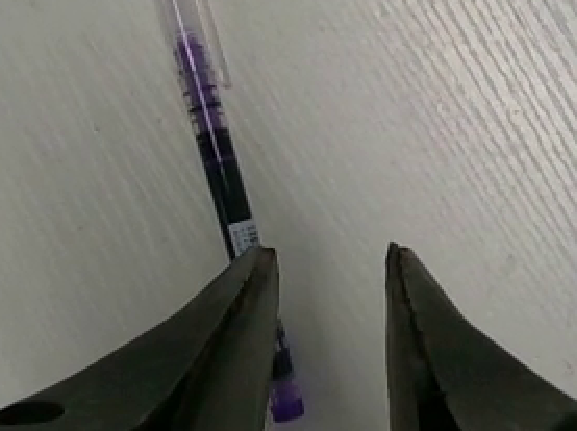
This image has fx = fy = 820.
true distance the point at x=117, y=396 to the point at x=473, y=298: 0.17 m
the point at x=557, y=80 depth estimate: 0.23 m
farther of the point at x=142, y=398 and the point at x=473, y=298: the point at x=473, y=298
